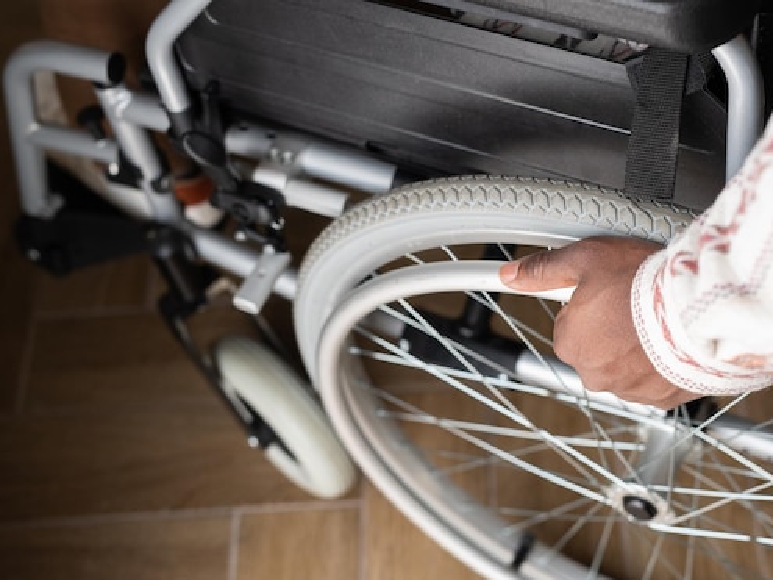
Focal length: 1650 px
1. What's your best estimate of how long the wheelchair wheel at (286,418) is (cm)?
Looks like 19.1 cm.
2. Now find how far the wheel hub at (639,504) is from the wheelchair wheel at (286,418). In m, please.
About 0.392 m.
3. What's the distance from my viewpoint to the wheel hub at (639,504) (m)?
Approximately 1.403 m.
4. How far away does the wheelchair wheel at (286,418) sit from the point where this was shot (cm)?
161.3 cm from the camera.
